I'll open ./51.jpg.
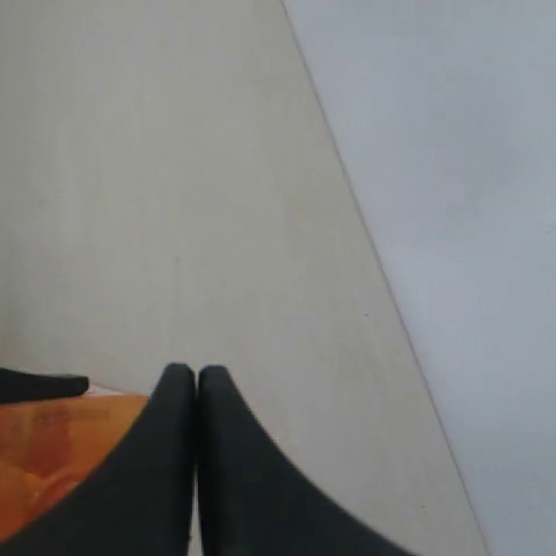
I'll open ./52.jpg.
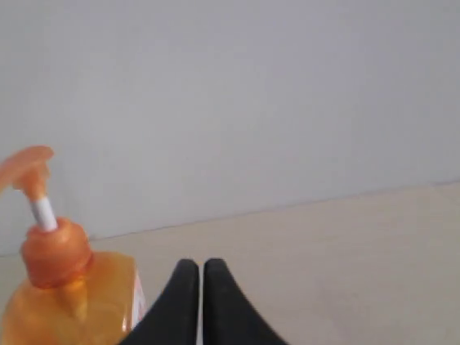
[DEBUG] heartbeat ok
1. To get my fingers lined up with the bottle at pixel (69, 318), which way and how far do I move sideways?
7.4 centimetres left.
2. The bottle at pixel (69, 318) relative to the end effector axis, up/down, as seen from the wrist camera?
7.9 centimetres down.
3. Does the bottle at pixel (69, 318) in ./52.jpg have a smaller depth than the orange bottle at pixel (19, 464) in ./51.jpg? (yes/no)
No.
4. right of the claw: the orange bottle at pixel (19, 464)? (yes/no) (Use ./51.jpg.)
No.
